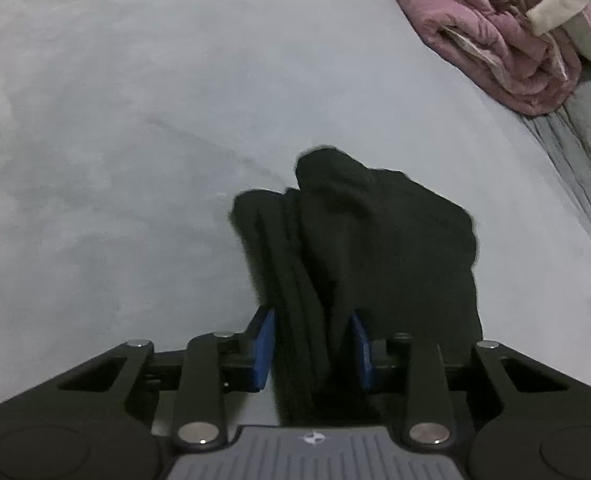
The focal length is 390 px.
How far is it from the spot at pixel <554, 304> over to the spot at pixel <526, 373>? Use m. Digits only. 0.41
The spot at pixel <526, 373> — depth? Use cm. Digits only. 8
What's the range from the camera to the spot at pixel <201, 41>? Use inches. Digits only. 10
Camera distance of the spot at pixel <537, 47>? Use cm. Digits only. 75
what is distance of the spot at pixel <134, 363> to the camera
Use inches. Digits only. 3
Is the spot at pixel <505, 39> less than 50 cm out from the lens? No
